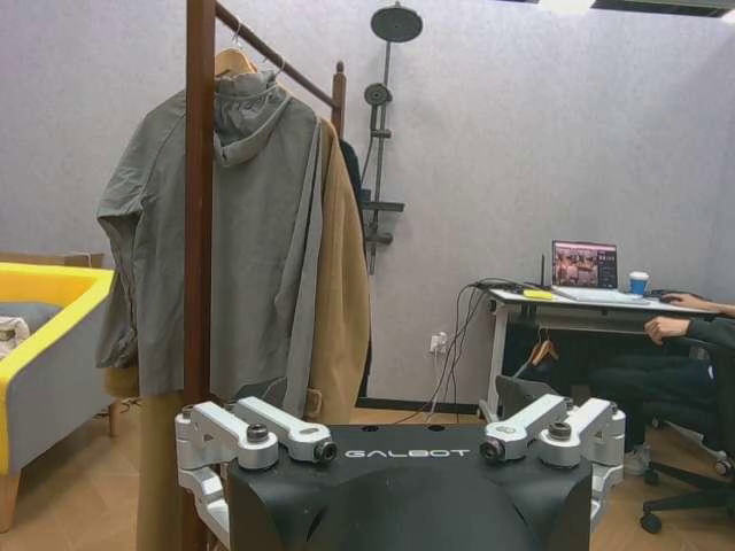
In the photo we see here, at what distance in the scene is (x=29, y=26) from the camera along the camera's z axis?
2.28 m

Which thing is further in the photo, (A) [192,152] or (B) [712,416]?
(B) [712,416]

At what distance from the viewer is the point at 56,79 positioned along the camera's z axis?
7.583 feet

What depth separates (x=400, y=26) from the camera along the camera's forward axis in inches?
77.61

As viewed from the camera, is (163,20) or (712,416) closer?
(712,416)

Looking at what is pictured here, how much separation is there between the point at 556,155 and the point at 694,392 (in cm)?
133.2

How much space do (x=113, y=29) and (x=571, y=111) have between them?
7.870ft

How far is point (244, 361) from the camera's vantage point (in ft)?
2.99

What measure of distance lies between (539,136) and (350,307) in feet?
6.14

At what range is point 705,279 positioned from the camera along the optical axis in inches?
97.28

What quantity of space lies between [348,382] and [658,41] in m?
2.53

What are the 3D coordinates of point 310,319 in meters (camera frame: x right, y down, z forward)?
(-0.113, 0.074, 0.868)

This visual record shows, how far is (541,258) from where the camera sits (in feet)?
7.97

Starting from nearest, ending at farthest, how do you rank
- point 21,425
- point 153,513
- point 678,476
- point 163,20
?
point 153,513 → point 21,425 → point 678,476 → point 163,20

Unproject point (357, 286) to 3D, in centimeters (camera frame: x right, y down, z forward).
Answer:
(-2.6, 1.1, 98.3)

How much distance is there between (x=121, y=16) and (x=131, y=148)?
1869 mm

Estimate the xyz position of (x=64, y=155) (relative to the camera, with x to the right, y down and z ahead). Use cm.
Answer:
(-159.9, -65.9, 235.6)

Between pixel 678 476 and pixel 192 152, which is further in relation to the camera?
pixel 678 476

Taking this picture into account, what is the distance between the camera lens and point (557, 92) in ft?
7.72

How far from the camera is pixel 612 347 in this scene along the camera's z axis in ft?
6.57

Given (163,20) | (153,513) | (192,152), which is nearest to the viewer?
(192,152)

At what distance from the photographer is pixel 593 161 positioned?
2.40 meters

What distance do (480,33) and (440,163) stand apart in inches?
26.96
